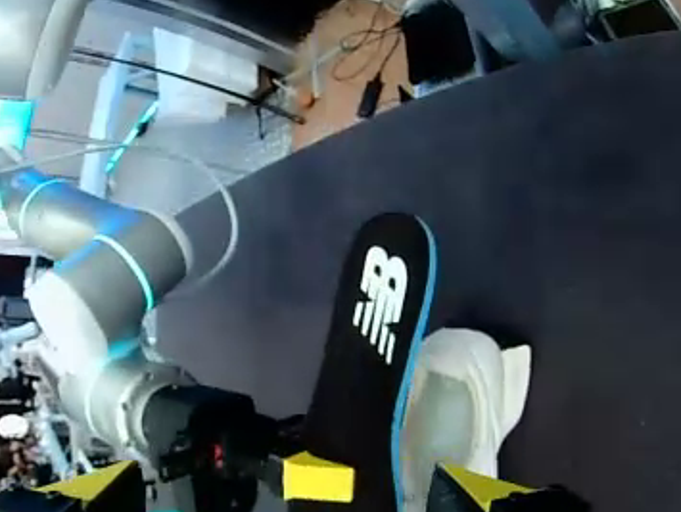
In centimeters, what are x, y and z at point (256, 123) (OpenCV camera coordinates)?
(-45.5, -76.0, 218.6)

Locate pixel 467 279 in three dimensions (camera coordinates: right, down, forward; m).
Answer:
(0.129, 0.021, 0.401)

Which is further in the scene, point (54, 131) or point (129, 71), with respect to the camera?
point (54, 131)

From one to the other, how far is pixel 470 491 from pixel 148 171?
3.855 meters

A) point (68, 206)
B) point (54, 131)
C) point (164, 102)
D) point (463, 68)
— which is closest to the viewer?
point (68, 206)

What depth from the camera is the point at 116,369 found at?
320 millimetres

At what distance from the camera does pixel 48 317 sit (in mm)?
305

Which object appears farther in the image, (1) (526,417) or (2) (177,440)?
(1) (526,417)

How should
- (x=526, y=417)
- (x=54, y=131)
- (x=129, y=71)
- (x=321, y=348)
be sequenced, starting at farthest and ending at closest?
(x=54, y=131) → (x=129, y=71) → (x=321, y=348) → (x=526, y=417)

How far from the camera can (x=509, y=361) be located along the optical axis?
12.90 inches

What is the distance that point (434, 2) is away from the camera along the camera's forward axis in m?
0.982

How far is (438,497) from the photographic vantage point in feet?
0.298

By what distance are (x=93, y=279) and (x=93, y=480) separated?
295mm

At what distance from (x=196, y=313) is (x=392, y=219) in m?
0.673

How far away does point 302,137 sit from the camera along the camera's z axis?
1.893m

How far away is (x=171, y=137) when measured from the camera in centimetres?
317.4

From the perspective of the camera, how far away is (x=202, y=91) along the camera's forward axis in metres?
1.928

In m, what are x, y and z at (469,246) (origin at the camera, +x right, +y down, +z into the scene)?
(0.132, -0.012, 0.405)

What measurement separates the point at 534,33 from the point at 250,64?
1.618m

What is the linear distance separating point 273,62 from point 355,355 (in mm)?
2054

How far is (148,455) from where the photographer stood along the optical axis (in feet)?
0.929

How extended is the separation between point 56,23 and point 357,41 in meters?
1.721

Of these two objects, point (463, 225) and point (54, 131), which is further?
point (54, 131)
